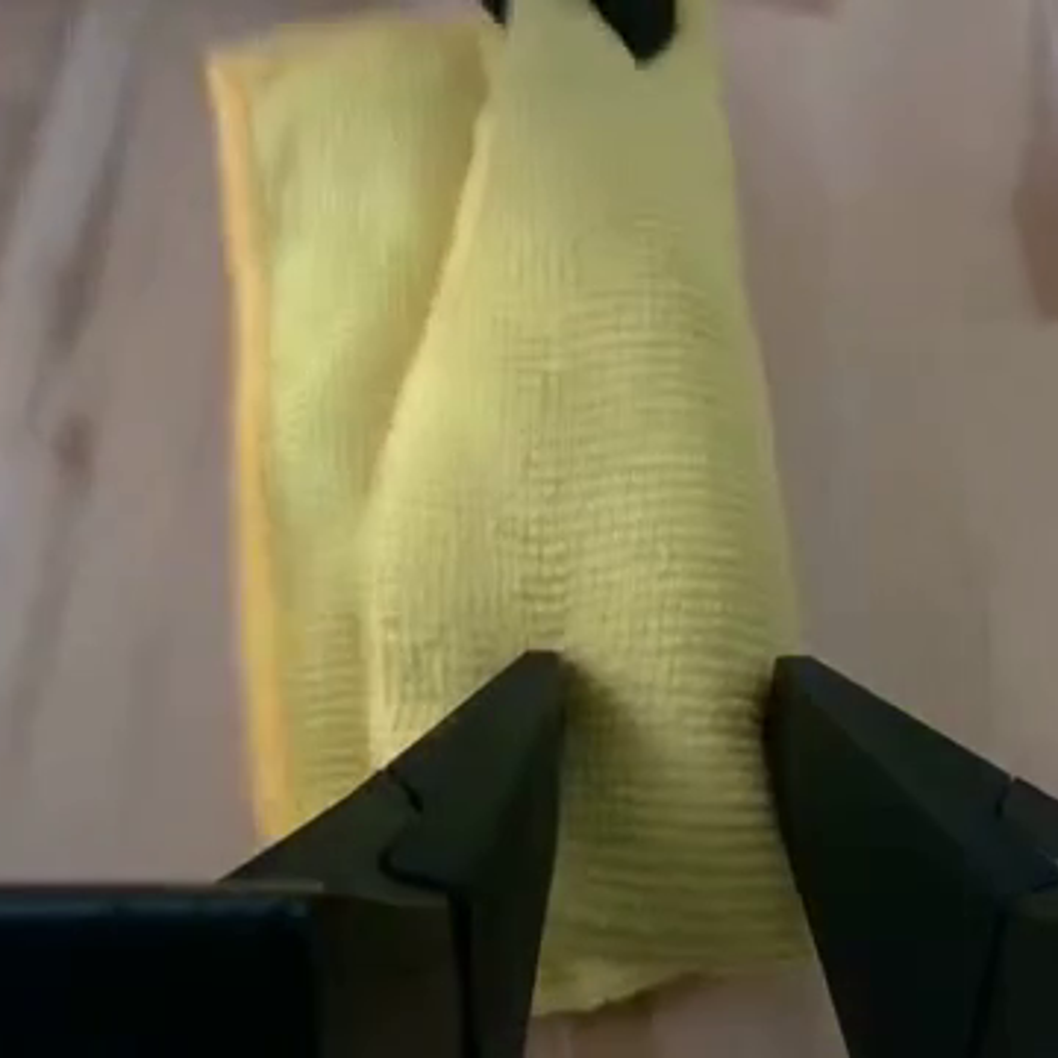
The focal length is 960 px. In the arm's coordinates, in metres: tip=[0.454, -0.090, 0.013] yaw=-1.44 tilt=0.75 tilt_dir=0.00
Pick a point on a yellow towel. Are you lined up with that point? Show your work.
Yellow towel: pixel (506, 471)
Going straight down, the gripper lands at: (683, 703)
Gap right in the image ≈ -0.022 m
Gap up in the image ≈ 0.026 m
Image right, in the arm's axes = (cos(yaw), sin(yaw)) = (cos(-1.44), sin(-1.44)) = (0.130, -0.991)
Image up, in the arm's axes = (-sin(yaw), cos(yaw)) = (0.991, 0.130)
Move = gap right · image right + gap up · image up = -0.022 · (0.130, -0.991) + 0.026 · (0.991, 0.130) = (0.023, 0.025) m
Goal = tip + move = (0.454, -0.090) + (0.023, 0.025) = (0.477, -0.065) m
Distance to move = √(0.023² + 0.025²) = 0.034 m
Lined up (within 0.02 m)? 0.034 ≥ 0.02, so no
